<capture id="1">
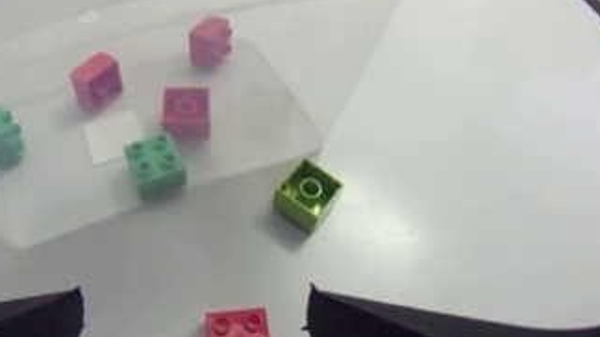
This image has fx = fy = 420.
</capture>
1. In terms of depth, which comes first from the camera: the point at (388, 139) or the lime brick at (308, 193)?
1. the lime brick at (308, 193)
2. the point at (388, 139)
1.
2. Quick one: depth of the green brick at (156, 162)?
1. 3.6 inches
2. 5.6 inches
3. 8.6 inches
3.
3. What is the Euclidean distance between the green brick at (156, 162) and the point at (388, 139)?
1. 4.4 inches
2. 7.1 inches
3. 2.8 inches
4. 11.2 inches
2.
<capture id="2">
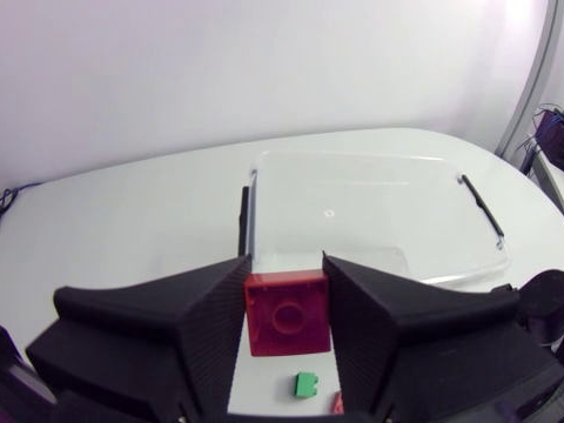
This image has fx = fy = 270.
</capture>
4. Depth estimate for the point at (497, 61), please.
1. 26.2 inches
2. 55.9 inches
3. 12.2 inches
1.
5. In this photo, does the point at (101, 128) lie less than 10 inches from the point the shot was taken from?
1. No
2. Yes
1.
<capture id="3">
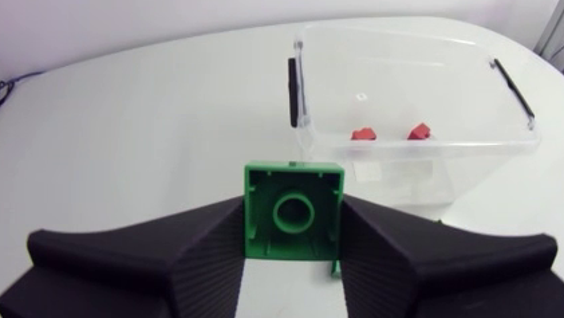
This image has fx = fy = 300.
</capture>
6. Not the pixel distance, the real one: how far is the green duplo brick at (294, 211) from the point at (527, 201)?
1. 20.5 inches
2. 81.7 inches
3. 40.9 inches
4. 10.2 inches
1.
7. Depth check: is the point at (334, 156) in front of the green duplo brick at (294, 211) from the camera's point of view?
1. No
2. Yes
1.
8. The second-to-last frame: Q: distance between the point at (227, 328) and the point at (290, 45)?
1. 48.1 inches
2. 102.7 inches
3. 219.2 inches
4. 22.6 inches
4.
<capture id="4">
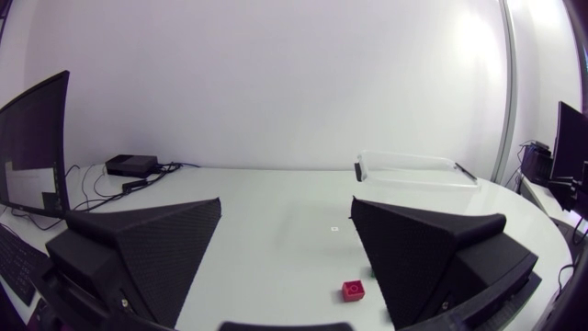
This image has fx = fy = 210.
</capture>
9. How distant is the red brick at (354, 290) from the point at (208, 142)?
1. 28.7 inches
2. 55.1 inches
1.
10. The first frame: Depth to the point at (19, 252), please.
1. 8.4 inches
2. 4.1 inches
1.
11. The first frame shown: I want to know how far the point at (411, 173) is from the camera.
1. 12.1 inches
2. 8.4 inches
1.
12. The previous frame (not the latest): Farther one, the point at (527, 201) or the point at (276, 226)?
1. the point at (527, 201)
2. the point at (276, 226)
1.
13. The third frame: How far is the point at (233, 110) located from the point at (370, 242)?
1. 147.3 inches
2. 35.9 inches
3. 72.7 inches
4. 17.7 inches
4.
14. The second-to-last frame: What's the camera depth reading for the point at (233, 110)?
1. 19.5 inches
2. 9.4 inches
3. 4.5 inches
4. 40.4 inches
1.
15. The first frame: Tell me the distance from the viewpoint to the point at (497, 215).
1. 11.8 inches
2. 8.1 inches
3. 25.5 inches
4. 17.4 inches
1.
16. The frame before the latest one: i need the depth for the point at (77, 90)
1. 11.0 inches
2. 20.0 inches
2.
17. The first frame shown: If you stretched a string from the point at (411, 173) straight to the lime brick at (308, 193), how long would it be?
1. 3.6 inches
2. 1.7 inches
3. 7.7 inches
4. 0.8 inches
1.
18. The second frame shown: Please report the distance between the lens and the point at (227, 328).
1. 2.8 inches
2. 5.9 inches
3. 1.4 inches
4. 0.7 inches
1.
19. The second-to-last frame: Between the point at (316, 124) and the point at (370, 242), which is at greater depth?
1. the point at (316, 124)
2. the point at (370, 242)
1.
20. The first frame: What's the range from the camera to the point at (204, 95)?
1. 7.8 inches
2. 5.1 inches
1.
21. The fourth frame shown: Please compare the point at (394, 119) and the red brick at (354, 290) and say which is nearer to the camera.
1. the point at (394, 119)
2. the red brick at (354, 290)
2.
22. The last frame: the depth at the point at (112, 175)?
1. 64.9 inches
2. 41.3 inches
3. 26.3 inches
3.
